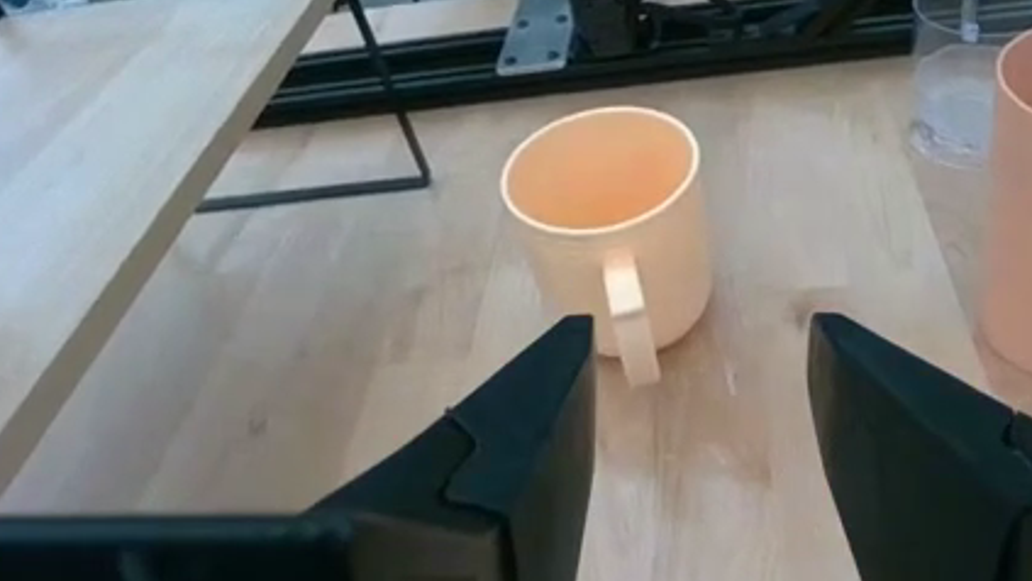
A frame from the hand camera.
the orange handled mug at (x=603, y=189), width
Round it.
Roughly 0.08 metres.
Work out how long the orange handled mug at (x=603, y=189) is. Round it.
My estimate is 0.11 metres.
